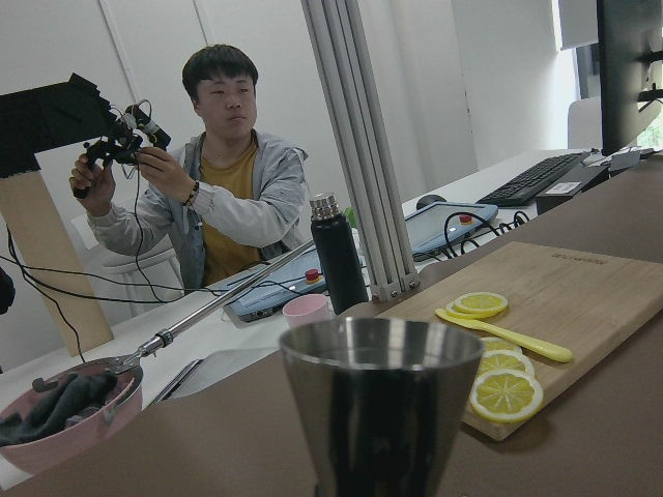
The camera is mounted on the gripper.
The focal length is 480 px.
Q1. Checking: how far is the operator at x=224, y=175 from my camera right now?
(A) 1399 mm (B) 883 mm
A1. (A) 1399 mm

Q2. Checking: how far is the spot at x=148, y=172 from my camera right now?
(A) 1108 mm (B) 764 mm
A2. (A) 1108 mm

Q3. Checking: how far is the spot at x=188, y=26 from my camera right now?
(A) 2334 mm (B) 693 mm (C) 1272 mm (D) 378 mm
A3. (A) 2334 mm

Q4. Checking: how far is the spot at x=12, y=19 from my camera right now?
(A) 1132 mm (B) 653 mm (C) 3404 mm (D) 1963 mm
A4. (D) 1963 mm

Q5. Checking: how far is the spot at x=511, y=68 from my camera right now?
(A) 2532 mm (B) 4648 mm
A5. (A) 2532 mm

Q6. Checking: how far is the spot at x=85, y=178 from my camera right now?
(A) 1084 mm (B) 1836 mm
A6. (A) 1084 mm

